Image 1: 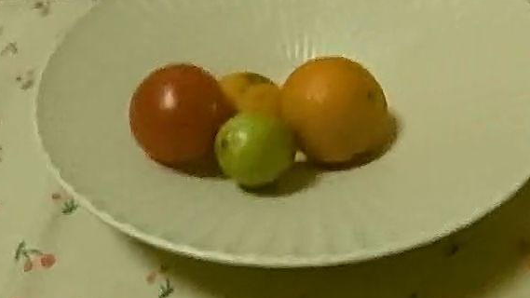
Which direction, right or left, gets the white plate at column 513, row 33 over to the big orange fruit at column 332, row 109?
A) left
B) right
A
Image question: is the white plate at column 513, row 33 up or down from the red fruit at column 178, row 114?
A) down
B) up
B
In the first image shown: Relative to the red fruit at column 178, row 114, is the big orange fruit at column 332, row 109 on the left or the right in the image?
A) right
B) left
A
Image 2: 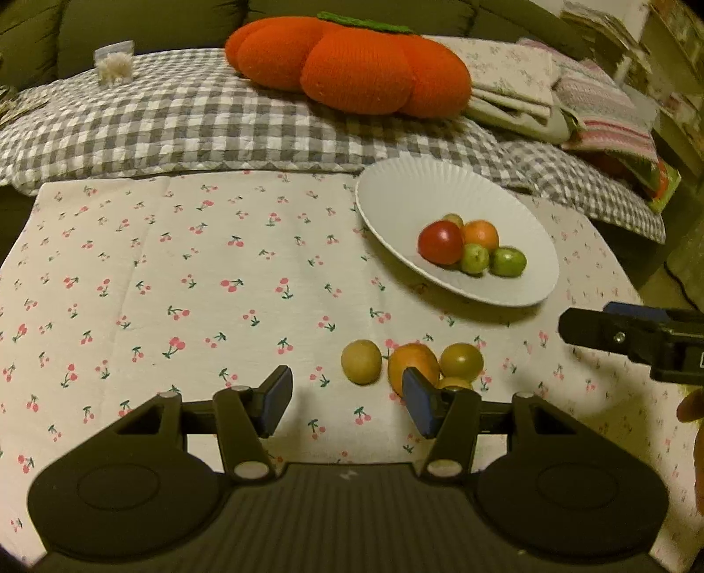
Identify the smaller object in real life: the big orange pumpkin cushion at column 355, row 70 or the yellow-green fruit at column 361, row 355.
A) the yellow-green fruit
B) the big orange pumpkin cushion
A
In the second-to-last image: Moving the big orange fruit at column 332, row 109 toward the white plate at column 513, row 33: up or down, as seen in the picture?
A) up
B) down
A
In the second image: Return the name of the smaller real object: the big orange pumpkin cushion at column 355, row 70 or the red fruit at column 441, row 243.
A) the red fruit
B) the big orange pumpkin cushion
A
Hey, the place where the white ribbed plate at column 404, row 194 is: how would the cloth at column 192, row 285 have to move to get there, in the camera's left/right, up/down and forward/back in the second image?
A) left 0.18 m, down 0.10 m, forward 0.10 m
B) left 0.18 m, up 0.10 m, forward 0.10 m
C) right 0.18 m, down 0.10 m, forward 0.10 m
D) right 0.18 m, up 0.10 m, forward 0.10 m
D
